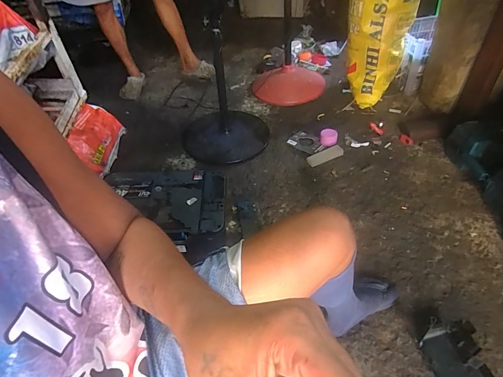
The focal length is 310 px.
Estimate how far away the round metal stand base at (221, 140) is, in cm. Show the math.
Endpoints: (182, 137), (269, 137)
Real span ≈ 39.9 cm
Apparent span = 269 - 182 = 87 px
Distance = focal length × real span / apparent span = 310 × 39.9 / 87 = 142.2 cm
